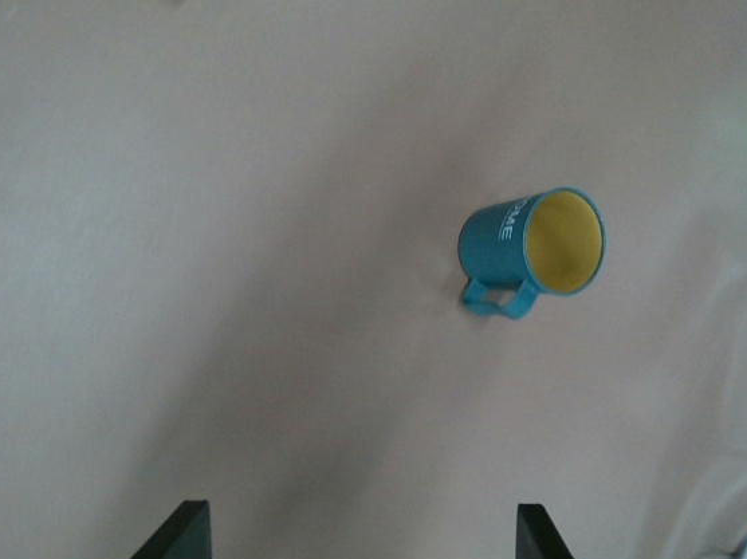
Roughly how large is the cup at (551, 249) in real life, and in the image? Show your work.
True size ≈ 11.5 cm
Endpoints: (465, 272), (605, 235)
Apparent size = √((605 − 465)² + (272 − 235)²) = 145 px
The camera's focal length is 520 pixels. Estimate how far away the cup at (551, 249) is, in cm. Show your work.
Distance from the camera = focal length × true size ÷ apparent size = 520 × 11.5 ÷ 145 = 41.2 cm
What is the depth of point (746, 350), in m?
0.654
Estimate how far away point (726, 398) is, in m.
0.641
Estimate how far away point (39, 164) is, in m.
0.324
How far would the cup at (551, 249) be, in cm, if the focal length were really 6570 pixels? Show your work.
Distance from the camera = focal length × true size ÷ apparent size = 6570 × 11.5 ÷ 145 = 521.1 cm
